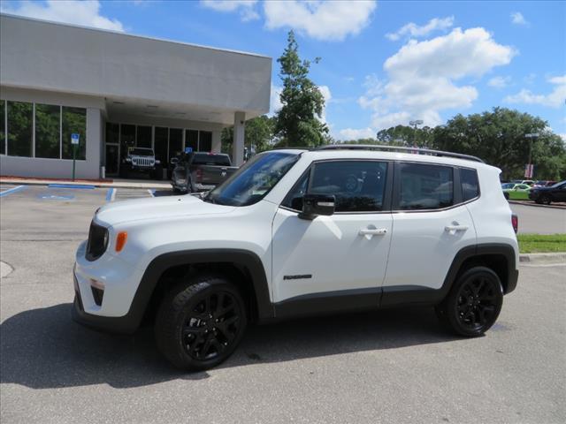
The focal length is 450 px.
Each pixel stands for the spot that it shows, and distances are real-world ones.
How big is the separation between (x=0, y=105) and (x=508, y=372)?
2509 centimetres

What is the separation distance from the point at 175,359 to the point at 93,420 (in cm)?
73

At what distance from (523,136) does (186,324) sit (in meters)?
66.2

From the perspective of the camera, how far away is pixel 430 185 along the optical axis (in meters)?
4.48

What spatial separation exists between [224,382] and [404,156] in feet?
8.66

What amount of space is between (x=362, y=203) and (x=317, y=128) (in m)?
29.5

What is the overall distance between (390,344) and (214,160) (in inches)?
572

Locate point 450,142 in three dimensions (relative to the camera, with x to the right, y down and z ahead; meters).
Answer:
(24.36, -10.09, 65.69)

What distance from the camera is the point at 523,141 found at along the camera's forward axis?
60.4 metres

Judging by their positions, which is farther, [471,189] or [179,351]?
[471,189]

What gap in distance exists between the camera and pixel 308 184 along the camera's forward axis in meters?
3.96

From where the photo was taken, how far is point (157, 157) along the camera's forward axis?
32.4 m

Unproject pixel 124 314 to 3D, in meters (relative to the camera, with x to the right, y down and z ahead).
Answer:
(-1.19, 0.76, 3.38)

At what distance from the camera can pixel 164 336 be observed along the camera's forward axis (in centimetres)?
344

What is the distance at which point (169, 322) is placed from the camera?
3.42 meters

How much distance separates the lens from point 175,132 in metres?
33.1

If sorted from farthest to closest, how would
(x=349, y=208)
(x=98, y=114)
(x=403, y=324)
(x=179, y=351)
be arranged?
1. (x=98, y=114)
2. (x=403, y=324)
3. (x=349, y=208)
4. (x=179, y=351)

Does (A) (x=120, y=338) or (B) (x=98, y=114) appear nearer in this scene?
(A) (x=120, y=338)

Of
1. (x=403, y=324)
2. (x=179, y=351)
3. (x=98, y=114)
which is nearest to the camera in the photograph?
(x=179, y=351)

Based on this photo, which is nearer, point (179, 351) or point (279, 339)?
point (179, 351)

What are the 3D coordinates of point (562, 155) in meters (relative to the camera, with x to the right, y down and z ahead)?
(39.56, -8.06, 63.88)

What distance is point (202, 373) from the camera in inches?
143

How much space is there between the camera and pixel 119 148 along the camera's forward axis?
32.2 meters
